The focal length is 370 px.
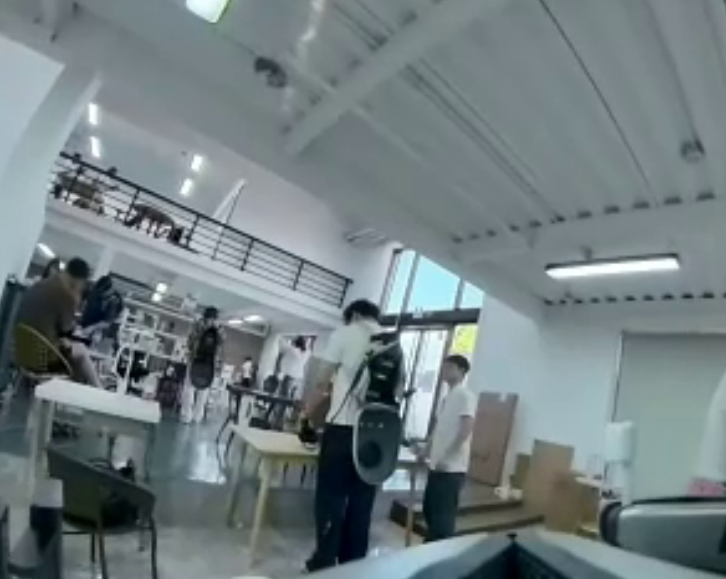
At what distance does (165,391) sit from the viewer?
5246mm

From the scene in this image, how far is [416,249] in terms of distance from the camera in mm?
3339

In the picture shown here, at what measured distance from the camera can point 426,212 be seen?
3.170 m

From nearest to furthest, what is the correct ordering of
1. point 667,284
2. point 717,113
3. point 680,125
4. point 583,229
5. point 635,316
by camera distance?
point 717,113 → point 680,125 → point 583,229 → point 667,284 → point 635,316

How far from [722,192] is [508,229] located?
1.521 meters

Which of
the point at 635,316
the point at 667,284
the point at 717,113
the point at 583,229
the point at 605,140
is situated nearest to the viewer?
the point at 717,113

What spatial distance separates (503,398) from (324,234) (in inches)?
176.79

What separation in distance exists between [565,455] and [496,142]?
10.609ft

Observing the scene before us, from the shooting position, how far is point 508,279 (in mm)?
3876

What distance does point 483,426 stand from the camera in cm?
412.6

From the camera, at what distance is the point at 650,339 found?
3113 millimetres

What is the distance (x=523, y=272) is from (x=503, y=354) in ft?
4.429

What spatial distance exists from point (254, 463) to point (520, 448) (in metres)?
3.017

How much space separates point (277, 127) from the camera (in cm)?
267.9

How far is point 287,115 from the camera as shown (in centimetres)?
253.4

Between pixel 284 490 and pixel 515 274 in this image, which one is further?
pixel 515 274

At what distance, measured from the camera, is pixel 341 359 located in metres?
1.981

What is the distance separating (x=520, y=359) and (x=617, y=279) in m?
1.648

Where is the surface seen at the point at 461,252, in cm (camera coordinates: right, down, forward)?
(88.1, -36.1, 342.8)

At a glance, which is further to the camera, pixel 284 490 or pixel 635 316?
pixel 635 316

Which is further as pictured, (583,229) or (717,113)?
(583,229)

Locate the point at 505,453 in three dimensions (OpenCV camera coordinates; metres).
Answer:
(1.559, 1.894, 3.823)

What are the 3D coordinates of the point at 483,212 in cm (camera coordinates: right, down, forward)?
(84.9, -58.7, 267.6)
